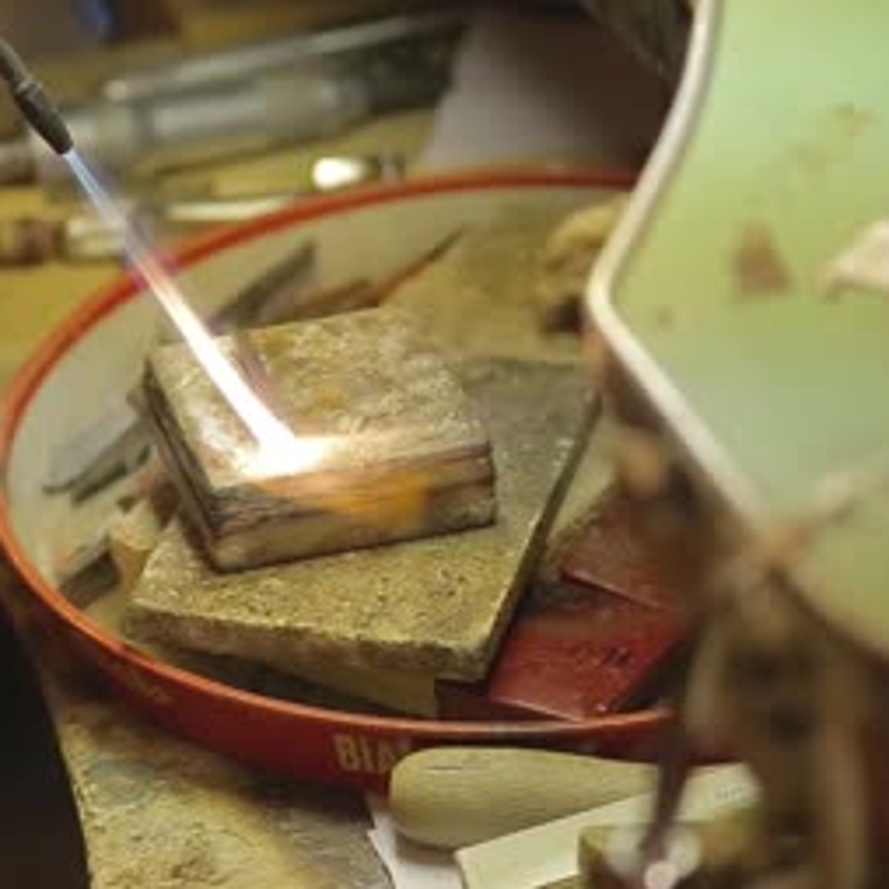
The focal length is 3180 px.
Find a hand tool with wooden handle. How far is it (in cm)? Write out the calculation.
Pixel: (502, 792)
Endpoints: (393, 803), (656, 778)
Span in pixels = √((656 − 393)² + (803 − 778)²) = 264 px
Physical span ≈ 8.2 cm
Depth = focal length × physical span / span in pixels = 3180 × 8.2 / 264 = 98.8 cm
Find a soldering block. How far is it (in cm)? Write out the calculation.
Pixel: (393, 579)
Endpoints: (148, 638), (593, 418)
Span in pixels = √((593 − 148)² + (638 − 418)²) = 496 px
Physical span ≈ 16.2 cm
Depth = focal length × physical span / span in pixels = 3180 × 16.2 / 496 = 103.9 cm
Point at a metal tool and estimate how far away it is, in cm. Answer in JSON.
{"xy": [243, 99], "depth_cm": 143.9}
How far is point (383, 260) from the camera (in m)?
1.281
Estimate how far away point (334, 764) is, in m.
1.028
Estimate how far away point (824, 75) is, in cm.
89.9
